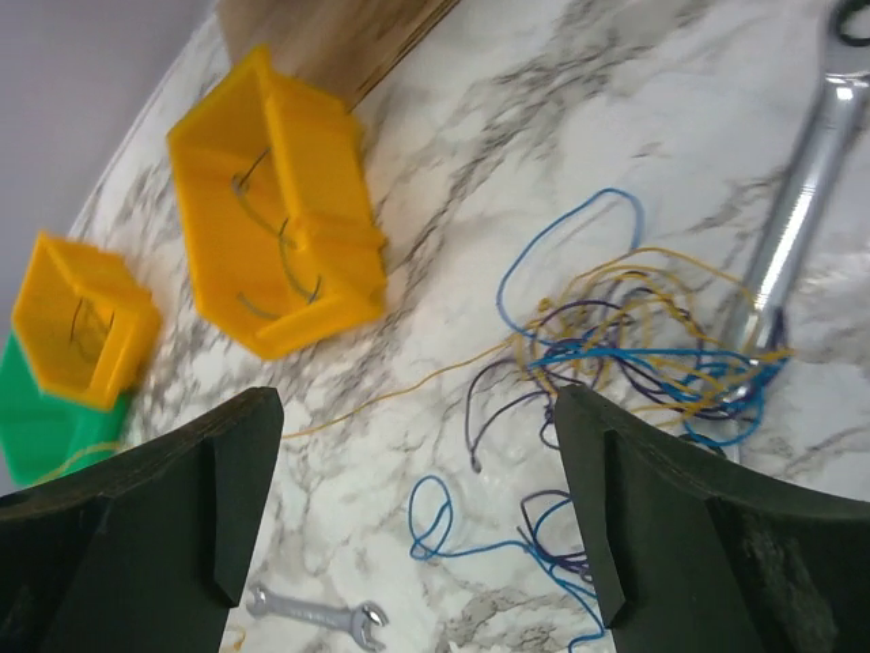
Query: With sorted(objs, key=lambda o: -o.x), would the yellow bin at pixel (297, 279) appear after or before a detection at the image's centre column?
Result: After
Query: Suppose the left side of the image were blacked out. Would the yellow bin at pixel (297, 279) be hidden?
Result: Yes
